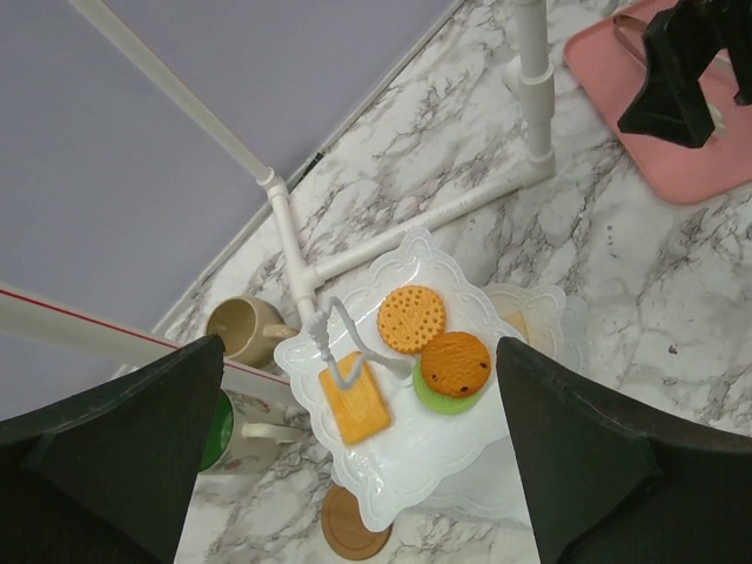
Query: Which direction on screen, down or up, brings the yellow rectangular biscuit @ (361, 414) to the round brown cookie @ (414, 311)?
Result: Up.
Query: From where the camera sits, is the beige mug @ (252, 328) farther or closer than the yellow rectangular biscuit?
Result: Farther.
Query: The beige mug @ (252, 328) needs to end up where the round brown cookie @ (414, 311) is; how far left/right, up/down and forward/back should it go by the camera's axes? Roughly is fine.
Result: 196 millimetres right, 39 millimetres up, 310 millimetres back.
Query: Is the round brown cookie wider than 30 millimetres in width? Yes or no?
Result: Yes.
